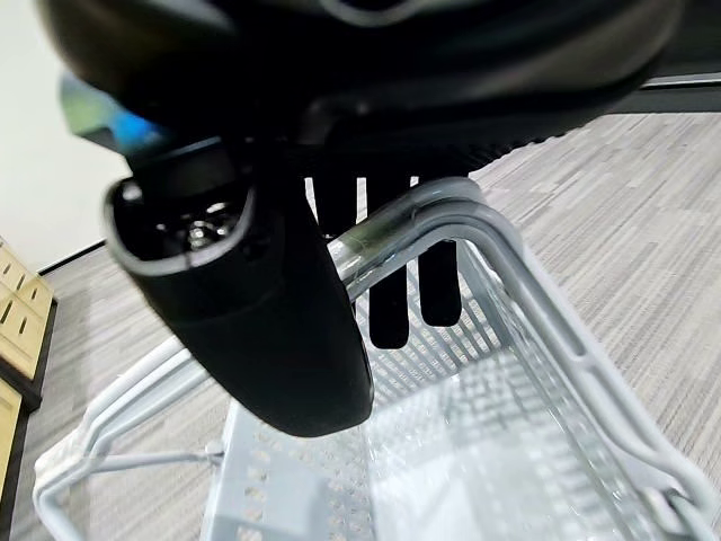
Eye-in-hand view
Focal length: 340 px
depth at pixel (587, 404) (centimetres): 10.7
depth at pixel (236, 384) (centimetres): 6.4
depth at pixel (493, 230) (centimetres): 10.4
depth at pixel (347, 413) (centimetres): 7.9
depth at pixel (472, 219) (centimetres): 10.1
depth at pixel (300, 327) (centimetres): 6.0
